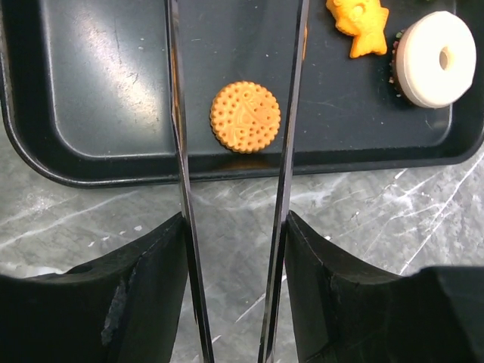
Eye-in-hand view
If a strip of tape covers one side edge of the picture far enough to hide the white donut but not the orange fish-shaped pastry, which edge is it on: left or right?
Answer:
right
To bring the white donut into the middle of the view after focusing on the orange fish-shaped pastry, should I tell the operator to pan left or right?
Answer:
right
